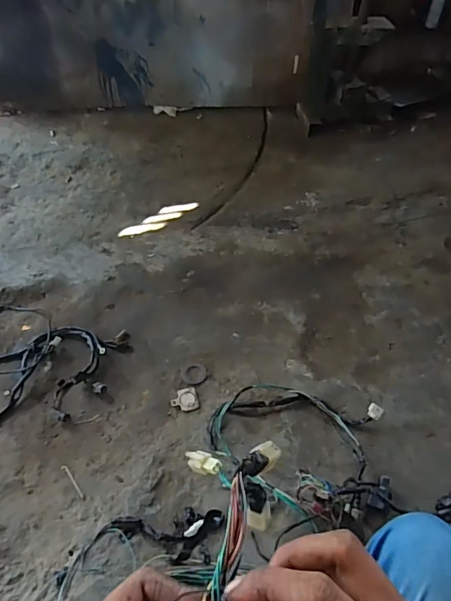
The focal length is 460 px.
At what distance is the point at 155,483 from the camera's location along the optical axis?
820 mm

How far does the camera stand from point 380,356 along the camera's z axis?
101.8cm

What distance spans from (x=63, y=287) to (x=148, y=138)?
0.691m

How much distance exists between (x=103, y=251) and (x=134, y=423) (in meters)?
0.518

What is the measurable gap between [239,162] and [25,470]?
1103 mm

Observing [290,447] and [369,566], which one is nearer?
[369,566]

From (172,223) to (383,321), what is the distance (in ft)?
2.091

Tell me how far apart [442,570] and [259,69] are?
163.5 centimetres

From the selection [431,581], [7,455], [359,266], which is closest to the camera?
[431,581]

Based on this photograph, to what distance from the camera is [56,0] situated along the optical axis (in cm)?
143.0

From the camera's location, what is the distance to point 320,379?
98.2 cm

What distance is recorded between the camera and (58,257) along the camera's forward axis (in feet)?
3.985

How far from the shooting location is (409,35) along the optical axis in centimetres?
184.2

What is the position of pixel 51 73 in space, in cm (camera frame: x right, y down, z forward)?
(-59.4, -77.8, 157.9)

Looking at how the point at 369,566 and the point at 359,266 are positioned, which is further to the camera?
the point at 359,266

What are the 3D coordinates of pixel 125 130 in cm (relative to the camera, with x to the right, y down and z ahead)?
(-35.0, -59.4, 160.4)

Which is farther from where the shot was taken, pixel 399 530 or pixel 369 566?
pixel 399 530

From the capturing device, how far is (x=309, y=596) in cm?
20.8

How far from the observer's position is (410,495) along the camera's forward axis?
79.3 centimetres

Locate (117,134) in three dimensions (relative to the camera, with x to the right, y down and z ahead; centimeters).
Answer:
(-37.2, -57.6, 159.1)

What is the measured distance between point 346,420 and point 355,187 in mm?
832

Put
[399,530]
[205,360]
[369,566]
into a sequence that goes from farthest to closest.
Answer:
[205,360]
[399,530]
[369,566]

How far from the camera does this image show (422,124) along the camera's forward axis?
5.520ft
